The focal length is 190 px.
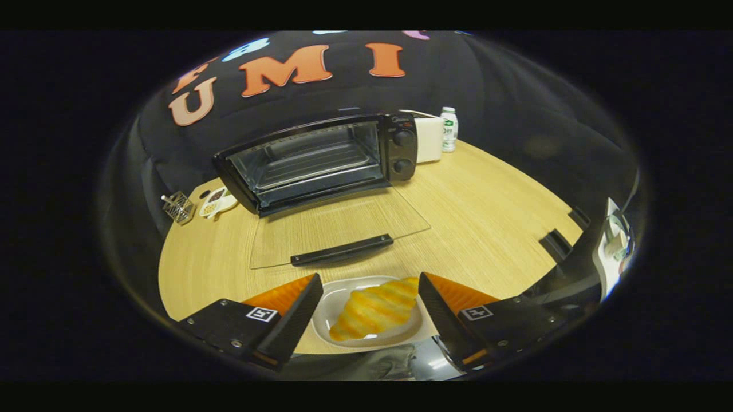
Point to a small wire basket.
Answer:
(178, 207)

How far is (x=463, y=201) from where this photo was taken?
37.6cm

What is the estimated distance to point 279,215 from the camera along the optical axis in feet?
1.237

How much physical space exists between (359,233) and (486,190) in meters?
0.337

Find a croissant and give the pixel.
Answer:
[375, 309]

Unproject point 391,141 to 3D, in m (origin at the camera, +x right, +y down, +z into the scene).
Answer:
(0.036, -0.148, 0.310)

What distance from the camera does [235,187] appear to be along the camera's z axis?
11.22 inches

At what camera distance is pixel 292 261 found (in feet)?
0.816

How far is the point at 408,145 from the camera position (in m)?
0.322

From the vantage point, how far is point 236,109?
49.7 centimetres

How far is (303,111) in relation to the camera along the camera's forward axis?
623 mm

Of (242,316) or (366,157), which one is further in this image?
(366,157)

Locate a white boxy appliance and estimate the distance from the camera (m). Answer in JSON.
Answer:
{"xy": [428, 139], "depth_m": 0.434}

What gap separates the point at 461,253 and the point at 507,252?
3.66 inches

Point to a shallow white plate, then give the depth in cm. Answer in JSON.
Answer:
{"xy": [338, 297], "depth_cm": 23.0}

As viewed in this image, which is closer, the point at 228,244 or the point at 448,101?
the point at 228,244

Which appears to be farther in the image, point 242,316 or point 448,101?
point 448,101

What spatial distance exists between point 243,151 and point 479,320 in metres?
0.367

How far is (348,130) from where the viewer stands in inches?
18.92

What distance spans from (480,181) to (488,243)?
0.239 metres

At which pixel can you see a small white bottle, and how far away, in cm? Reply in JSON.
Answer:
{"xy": [449, 129], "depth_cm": 49.7}

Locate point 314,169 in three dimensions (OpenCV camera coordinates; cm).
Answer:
(-12.2, -11.1, 38.5)

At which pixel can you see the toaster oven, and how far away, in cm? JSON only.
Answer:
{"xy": [320, 160], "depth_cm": 42.2}
